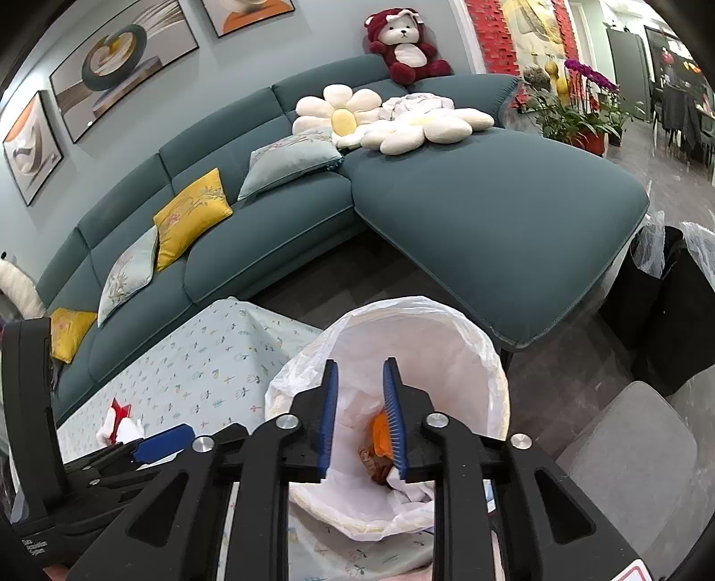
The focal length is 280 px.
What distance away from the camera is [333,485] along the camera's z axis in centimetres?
26.6

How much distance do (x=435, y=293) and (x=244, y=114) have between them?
1317 millimetres

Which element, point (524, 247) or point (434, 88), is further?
point (434, 88)

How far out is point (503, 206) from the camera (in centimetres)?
49.8

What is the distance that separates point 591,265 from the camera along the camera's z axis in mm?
395

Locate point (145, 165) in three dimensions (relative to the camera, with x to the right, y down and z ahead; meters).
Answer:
(-1.161, -0.739, 1.036)

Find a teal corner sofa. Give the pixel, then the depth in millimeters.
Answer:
(492, 200), 520 millimeters

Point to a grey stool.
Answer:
(624,447)

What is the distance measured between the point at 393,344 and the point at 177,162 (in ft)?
4.881

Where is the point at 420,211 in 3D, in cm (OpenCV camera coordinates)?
(14.0, -20.5, 60.4)

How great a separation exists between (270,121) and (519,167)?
4.095 ft

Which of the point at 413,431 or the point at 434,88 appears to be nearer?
the point at 413,431

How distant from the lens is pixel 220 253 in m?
0.864

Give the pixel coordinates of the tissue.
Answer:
[410,487]

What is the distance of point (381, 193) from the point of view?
2.459ft

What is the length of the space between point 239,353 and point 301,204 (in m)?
0.644

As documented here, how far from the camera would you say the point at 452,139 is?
2.375 feet

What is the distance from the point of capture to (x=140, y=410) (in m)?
0.384

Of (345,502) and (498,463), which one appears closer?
(498,463)

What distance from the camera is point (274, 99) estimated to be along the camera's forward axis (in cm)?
115.7
